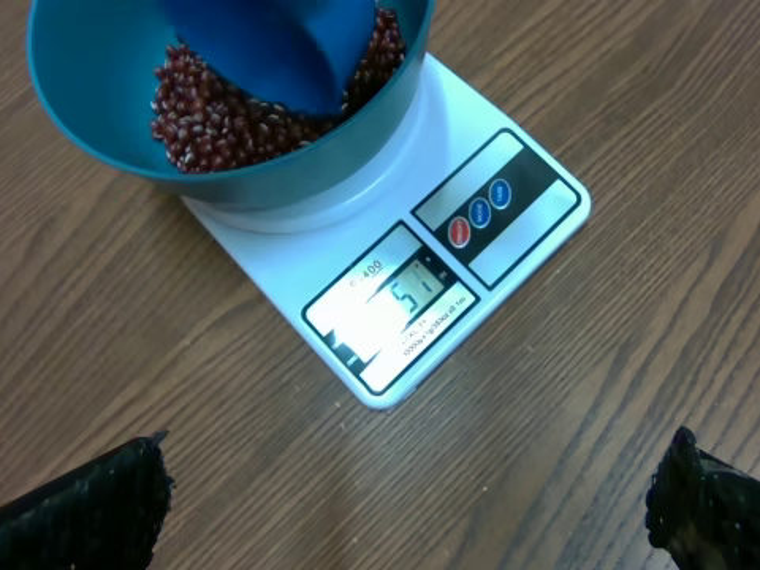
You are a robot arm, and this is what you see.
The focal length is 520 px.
Does the hand's line of travel pass the scale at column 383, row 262 at a distance of 5 cm or less?
(a) No
(b) Yes
(b)
In which direction and by how much should the end effector translate sideways to align with the scoop at column 282, row 46?
(a) right: 5 cm
(b) left: 5 cm
(b)
Lining up with the bowl at column 98, row 40 — what's the left/right and up/down move for the gripper?
(a) left: 15 cm and down: 7 cm
(b) right: 15 cm and down: 7 cm
(c) left: 15 cm and up: 7 cm
(d) right: 15 cm and up: 7 cm
(c)
